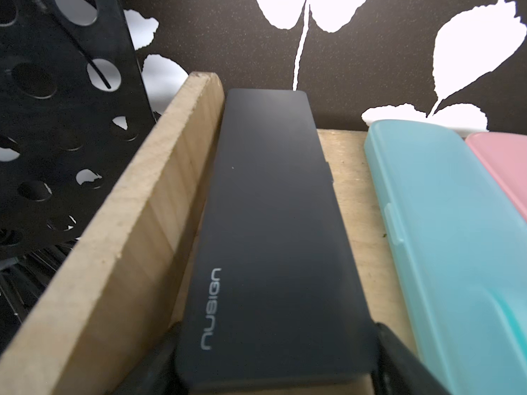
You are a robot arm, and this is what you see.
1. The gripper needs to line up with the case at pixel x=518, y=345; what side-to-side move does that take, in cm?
right 8.7 cm
